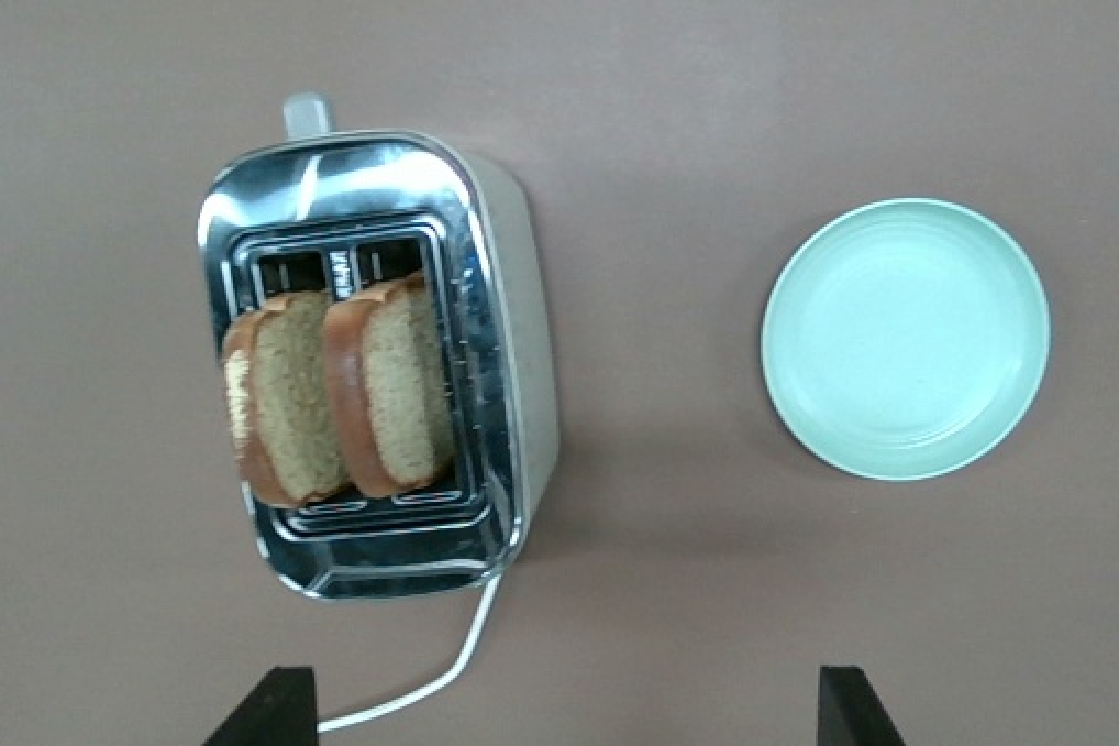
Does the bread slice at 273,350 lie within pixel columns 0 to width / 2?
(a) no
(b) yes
b

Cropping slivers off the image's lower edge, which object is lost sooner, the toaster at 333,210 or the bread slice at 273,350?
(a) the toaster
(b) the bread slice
b

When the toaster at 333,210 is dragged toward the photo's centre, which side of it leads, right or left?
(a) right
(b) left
a

